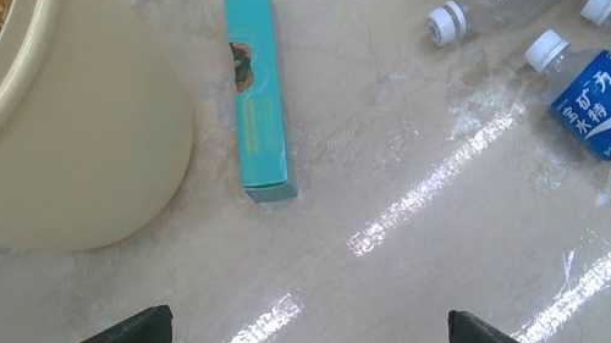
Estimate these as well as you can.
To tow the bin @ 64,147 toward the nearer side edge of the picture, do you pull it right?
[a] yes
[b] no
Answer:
[b] no
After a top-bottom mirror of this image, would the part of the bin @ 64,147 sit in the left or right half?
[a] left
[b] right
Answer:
[a] left
